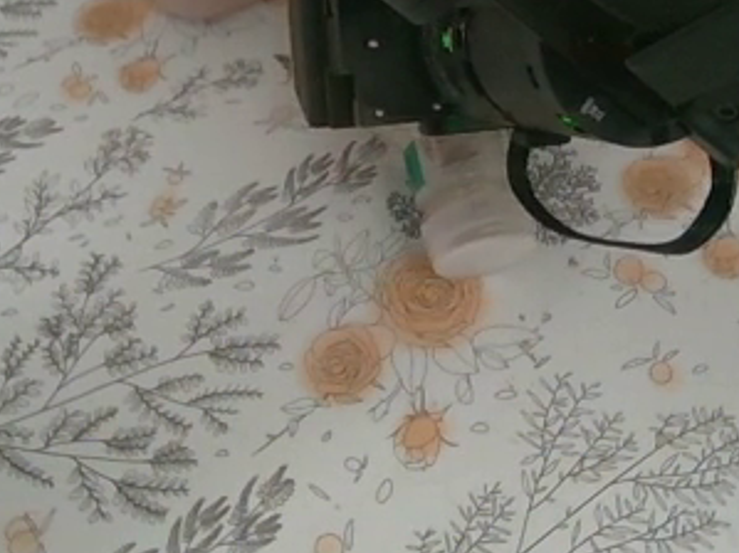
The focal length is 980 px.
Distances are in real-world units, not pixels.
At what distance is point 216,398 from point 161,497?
0.125 feet

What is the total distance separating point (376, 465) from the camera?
0.341 meters

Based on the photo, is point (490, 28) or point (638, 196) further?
point (638, 196)

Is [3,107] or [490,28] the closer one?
[490,28]

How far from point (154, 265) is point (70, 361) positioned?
4.7cm

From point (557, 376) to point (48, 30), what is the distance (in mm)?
270

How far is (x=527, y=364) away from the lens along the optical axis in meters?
0.358

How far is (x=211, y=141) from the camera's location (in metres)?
0.404

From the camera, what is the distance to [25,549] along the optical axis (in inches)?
12.93

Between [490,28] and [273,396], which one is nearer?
[490,28]

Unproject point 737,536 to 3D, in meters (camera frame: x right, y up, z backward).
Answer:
(0.122, -0.086, -0.329)

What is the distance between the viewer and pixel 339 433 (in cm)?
34.6

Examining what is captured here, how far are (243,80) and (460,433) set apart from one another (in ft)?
0.591

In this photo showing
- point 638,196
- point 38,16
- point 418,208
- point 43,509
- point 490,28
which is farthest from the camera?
point 38,16

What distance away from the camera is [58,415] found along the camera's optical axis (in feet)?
1.147

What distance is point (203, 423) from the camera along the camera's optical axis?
348mm

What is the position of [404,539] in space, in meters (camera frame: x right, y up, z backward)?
(0.011, -0.086, -0.330)

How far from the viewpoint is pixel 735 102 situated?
0.196 m

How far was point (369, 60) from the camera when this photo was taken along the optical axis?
310 millimetres

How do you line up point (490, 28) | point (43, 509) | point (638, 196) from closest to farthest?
point (490, 28) → point (43, 509) → point (638, 196)

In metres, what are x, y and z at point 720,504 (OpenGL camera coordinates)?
(0.118, -0.077, -0.334)

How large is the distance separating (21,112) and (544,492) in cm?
26.3

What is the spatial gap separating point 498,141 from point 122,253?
15.0 cm
